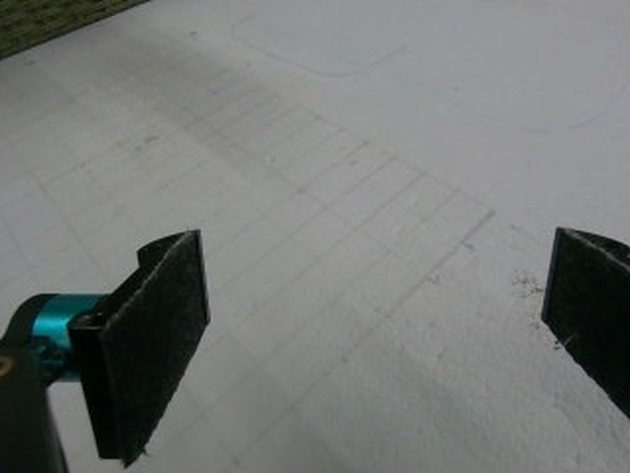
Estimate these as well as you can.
Query: Distance of the point at (410, 296) from the lens in centimetres? Round it.
Result: About 17 centimetres
Query: I'm trying to figure out how much farther back the white mat at (386, 148) is than the point at (522, 196). Any idea in centimetres? Round it.
Result: About 4 centimetres
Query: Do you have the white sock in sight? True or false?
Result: False
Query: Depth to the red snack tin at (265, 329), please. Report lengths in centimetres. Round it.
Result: Not in view
Query: Depth order question: does the point at (203, 434) come after the point at (434, 162) going away from the camera? True or false?
Result: False
